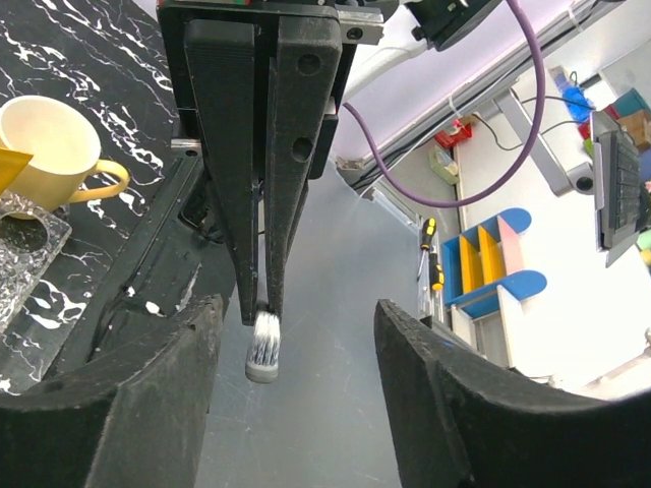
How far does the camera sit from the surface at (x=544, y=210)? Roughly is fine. roughly 2.78 meters
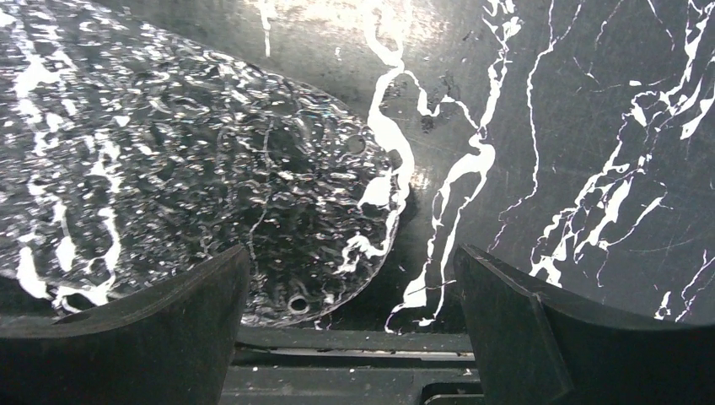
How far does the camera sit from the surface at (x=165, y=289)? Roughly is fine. roughly 0.10 meters
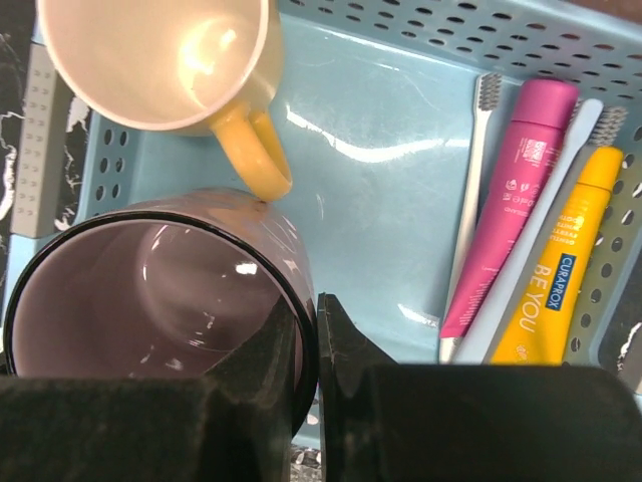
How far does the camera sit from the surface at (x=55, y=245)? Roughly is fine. roughly 0.11 meters
